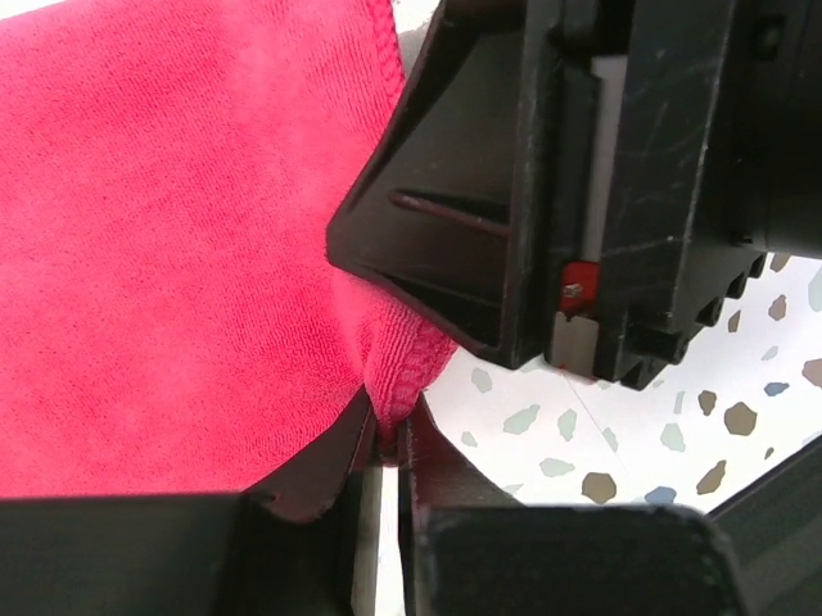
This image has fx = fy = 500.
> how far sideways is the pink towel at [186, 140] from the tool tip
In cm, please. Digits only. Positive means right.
-6.1
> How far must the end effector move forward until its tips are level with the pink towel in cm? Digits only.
5.7
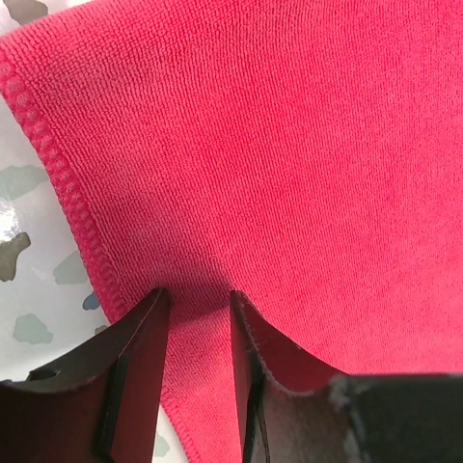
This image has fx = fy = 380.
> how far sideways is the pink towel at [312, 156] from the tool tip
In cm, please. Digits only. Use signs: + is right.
4.4
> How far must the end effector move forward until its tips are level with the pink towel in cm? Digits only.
3.6
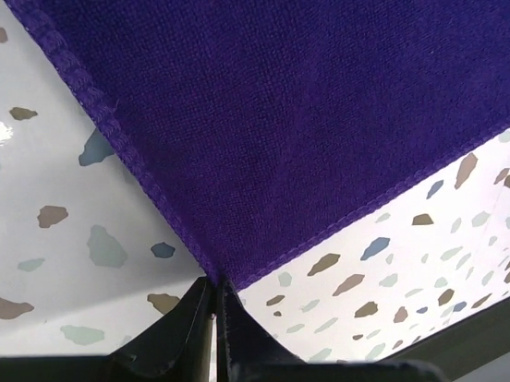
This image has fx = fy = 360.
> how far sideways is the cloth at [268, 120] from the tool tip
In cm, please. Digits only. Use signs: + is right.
2.0
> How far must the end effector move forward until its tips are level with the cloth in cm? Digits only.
3.0
